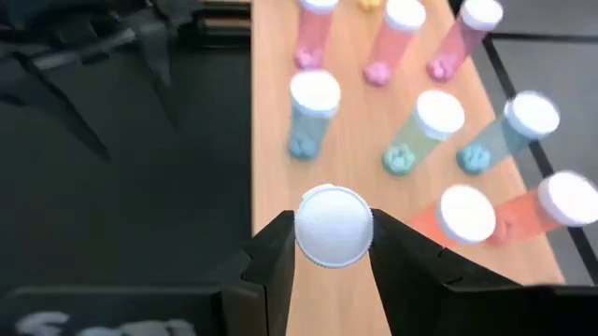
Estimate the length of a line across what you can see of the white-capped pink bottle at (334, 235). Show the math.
Actual size ≈ 2.9 cm
Edges: (334, 185), (334, 268)
Apparent size = 268 − 185 = 83 px
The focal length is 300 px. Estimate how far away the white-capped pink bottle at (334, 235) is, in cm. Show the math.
Distance = focal length × actual size ÷ apparent size = 300 × 2.9 ÷ 83 = 10.5 cm
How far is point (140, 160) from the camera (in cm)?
36.0
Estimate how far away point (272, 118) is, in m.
0.231
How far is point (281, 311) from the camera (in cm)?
7.5
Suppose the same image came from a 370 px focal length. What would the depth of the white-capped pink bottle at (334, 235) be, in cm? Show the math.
Distance = focal length × actual size ÷ apparent size = 370 × 2.9 ÷ 83 = 12.9 cm
